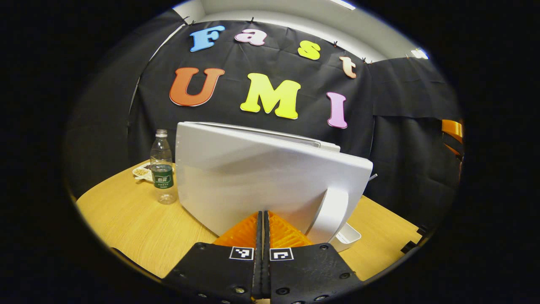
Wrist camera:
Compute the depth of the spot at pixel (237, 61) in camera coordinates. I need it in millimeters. 634mm
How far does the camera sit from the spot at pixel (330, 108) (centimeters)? 79.8cm
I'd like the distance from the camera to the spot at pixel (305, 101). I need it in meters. 0.773m
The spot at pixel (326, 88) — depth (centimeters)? 78.2cm
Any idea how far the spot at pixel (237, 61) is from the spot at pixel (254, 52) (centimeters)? 14.7cm
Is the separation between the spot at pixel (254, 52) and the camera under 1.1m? yes
